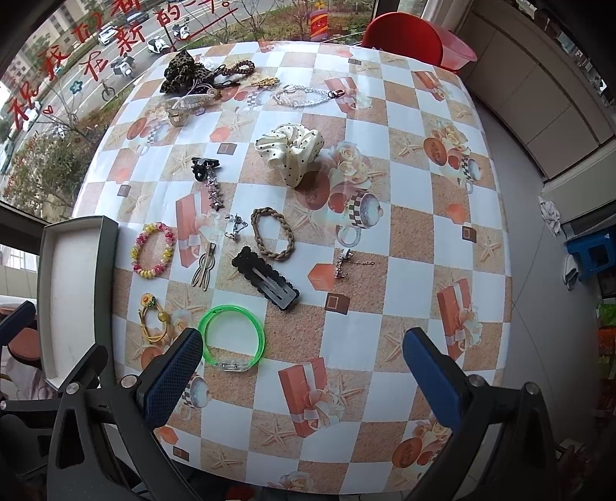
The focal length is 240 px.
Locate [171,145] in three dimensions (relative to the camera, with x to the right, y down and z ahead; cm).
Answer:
(-20.4, -18.5, 29.6)

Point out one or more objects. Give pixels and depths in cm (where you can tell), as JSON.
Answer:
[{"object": "scalloped black hair clip", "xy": [266, 283], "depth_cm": 25.5}, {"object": "translucent green bangle", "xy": [233, 339]}]

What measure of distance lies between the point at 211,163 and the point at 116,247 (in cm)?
18.6

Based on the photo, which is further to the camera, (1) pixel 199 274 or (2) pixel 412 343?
(1) pixel 199 274

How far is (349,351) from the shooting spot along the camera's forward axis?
0.809 feet

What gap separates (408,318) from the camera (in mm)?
251

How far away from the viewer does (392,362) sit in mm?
243

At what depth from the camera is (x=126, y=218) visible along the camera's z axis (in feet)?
0.900

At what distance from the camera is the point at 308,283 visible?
259mm

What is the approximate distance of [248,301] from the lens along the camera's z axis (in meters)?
0.257

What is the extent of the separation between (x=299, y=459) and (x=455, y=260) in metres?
0.322

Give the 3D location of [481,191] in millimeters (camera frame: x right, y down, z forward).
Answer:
(274, -110, 272)

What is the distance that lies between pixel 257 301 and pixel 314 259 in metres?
0.079

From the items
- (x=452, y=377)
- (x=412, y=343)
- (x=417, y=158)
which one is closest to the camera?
(x=452, y=377)

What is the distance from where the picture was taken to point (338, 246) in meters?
0.266

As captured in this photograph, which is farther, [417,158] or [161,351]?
[417,158]

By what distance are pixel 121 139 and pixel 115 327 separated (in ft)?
1.083

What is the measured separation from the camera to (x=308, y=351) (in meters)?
0.247
